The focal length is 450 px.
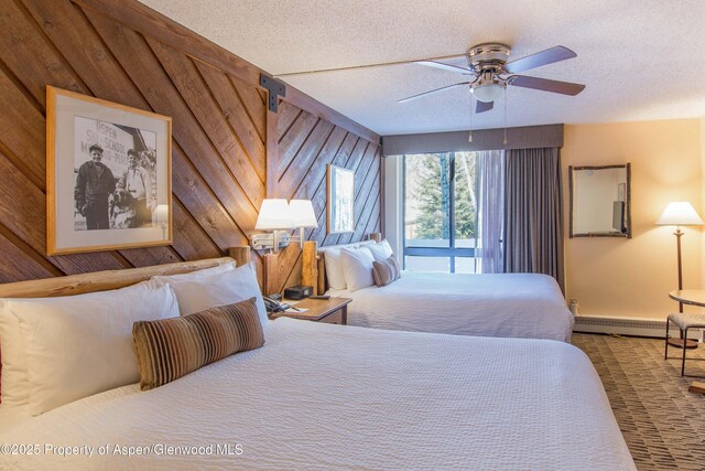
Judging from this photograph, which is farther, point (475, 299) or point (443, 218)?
point (443, 218)

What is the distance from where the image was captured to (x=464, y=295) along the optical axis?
378 cm

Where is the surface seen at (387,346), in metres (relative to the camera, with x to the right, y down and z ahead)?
(0.18, 0.56, 2.26)

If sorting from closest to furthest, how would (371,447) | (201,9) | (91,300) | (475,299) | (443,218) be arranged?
(371,447) → (91,300) → (201,9) → (475,299) → (443,218)

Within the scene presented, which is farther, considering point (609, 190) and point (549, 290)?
point (609, 190)

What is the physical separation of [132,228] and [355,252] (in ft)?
7.46

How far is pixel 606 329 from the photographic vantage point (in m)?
5.25

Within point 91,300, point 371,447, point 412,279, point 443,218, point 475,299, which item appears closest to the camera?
point 371,447

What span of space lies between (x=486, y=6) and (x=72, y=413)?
256 cm

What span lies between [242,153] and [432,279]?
2.41 metres

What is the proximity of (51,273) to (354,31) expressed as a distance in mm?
2024

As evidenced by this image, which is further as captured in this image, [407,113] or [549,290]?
[407,113]

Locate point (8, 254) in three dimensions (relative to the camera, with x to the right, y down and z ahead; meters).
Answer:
(-1.37, 0.07, 1.78)

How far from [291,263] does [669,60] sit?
10.5ft

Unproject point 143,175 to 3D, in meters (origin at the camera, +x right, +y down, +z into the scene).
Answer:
(-1.11, -0.32, 2.38)

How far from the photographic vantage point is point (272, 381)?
5.91ft

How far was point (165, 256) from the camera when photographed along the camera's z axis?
8.32 ft

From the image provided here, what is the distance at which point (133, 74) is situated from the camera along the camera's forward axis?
2.34 meters

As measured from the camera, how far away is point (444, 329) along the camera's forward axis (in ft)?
11.7

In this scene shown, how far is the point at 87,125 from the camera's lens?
206 centimetres

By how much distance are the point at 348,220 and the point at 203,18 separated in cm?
285

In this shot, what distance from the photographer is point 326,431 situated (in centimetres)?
138

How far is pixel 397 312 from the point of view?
368 centimetres
